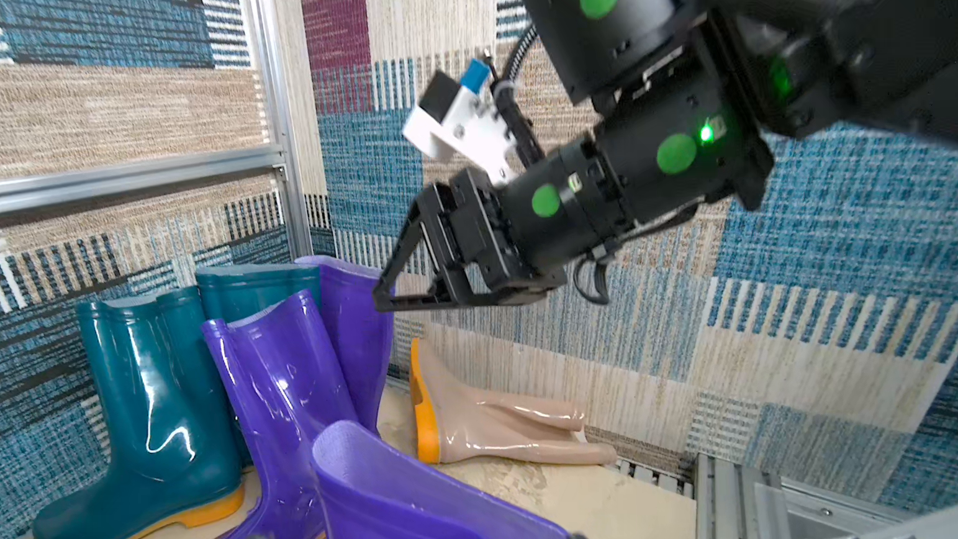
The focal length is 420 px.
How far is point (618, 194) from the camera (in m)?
0.193
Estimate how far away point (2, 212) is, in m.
0.490
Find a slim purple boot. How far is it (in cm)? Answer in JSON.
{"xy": [357, 326], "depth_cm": 50.8}
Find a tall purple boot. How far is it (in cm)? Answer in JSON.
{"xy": [274, 355], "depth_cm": 49.0}
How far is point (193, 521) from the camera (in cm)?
52.0
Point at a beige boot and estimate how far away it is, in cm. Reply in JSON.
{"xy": [473, 422], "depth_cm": 60.4}
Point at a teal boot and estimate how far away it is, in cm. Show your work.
Location: (171, 479)
Edge pixels: (109, 301), (143, 535)
Apparent size = √((143 - 109)² + (535 - 301)²) = 236 px
True size ≈ 26.7 cm
Depth = focal length · true size / apparent size = 420 · 26.7 / 236 = 47.5 cm
